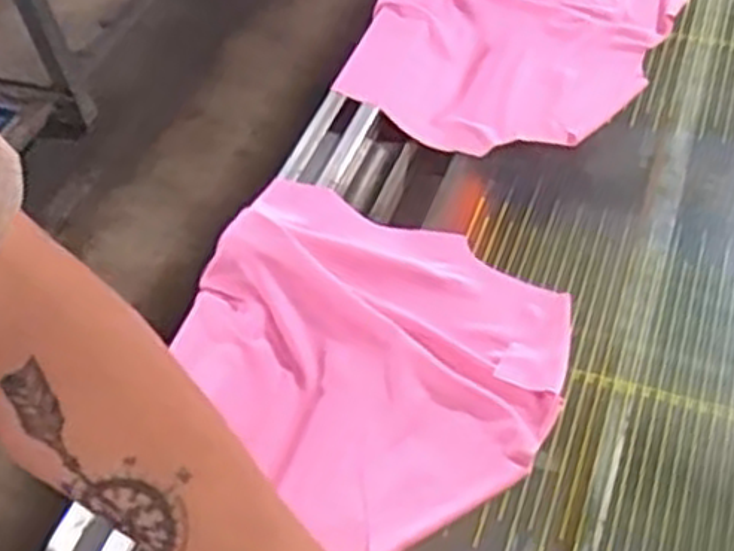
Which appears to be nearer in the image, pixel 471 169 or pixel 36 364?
pixel 36 364

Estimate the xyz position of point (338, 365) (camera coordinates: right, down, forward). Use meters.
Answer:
(-0.018, 0.063, 0.729)

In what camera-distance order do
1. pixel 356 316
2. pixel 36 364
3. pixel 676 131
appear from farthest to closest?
pixel 676 131 > pixel 356 316 > pixel 36 364

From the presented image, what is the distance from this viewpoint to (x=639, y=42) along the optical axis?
92.6cm

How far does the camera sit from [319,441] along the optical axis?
706mm

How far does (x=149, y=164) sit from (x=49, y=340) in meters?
1.77

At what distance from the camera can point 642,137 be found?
85.1 cm

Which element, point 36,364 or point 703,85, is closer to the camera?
point 36,364

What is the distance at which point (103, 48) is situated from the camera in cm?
228.9

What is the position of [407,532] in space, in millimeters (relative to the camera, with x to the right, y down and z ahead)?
(28, 160, 650)

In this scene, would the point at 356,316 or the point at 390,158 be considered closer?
the point at 356,316

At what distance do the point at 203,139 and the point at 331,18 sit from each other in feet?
1.72

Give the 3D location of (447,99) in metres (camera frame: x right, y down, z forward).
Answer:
(0.076, -0.166, 0.902)

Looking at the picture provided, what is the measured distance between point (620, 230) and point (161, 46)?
1679 mm

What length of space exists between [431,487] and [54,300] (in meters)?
0.30

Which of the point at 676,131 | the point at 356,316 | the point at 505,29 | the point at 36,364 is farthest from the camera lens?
the point at 505,29

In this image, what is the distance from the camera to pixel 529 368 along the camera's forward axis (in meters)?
0.71

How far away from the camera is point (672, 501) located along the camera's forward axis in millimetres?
642

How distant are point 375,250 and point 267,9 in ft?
5.96

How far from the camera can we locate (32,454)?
47.4 centimetres

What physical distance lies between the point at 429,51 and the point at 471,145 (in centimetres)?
13.7

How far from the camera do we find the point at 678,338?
72.0cm

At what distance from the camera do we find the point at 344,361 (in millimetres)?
729
